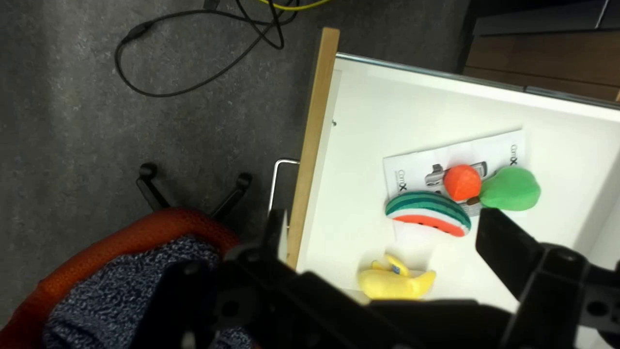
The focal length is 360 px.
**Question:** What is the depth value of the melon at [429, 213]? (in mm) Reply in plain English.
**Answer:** The melon at [429, 213] sits 512 millimetres from the camera.

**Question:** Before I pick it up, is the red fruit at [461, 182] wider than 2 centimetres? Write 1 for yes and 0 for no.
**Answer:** 1

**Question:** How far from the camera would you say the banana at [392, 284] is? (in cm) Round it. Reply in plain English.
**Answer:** The banana at [392, 284] appears at a camera distance of 58 centimetres.

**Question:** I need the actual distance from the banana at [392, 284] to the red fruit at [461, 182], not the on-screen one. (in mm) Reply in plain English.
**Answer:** The red fruit at [461, 182] lies at a distance from the banana at [392, 284] of about 199 millimetres.

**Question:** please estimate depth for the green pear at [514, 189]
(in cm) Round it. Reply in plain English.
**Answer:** The depth of the green pear at [514, 189] is 50 centimetres.

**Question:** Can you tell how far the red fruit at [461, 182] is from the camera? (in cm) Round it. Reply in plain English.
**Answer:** Along the camera's viewing axis, the red fruit at [461, 182] is 51 centimetres out.

